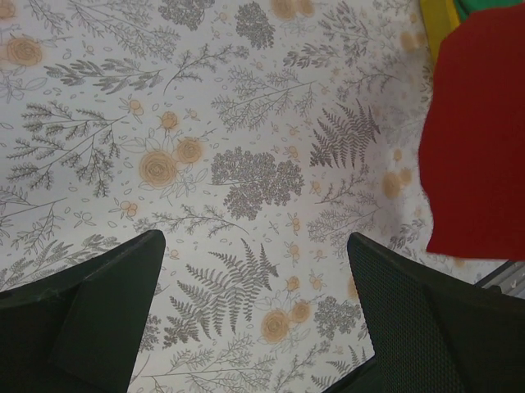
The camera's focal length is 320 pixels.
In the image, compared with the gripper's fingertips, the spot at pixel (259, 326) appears lower.
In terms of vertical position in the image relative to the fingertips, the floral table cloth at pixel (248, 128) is further up.
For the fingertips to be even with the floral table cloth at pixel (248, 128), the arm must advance 9.5 inches.
